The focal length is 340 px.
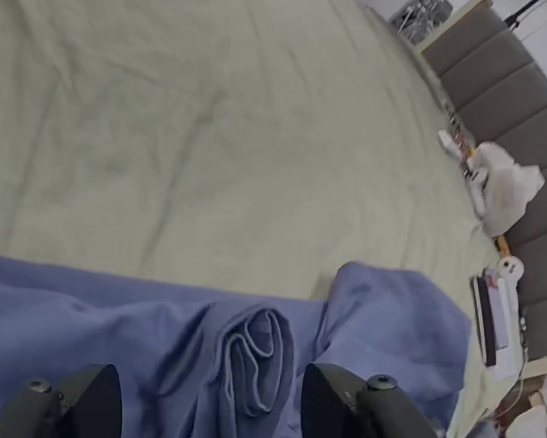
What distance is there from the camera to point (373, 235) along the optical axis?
36.7 cm

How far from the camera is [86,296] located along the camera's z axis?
0.153m

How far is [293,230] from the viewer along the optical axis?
287 millimetres

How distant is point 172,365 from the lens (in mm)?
169

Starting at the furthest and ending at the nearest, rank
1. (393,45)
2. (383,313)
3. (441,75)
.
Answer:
1. (441,75)
2. (393,45)
3. (383,313)

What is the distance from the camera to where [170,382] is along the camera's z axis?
164 millimetres

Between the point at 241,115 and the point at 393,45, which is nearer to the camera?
the point at 241,115

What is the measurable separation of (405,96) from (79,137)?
0.696 m

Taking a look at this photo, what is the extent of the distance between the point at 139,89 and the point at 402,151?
0.434 metres

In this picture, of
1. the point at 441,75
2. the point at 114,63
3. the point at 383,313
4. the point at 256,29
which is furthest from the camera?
the point at 441,75

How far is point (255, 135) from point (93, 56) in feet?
0.523

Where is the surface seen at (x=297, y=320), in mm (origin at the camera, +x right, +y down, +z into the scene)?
(20, 78, 252)

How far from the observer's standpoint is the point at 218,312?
0.184 meters

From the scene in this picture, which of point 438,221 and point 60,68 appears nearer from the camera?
point 60,68

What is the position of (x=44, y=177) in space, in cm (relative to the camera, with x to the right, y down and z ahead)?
(-13.6, -2.6, 16.7)

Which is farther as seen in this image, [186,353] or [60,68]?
[60,68]

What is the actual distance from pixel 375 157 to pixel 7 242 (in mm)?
430

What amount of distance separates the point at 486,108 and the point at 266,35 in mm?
872

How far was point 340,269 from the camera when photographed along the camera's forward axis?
0.297 metres

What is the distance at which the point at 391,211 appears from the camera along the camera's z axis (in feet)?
1.370

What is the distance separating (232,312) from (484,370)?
51.5cm

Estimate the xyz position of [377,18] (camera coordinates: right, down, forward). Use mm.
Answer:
(376, -665, 978)

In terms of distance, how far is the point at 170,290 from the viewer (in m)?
0.187
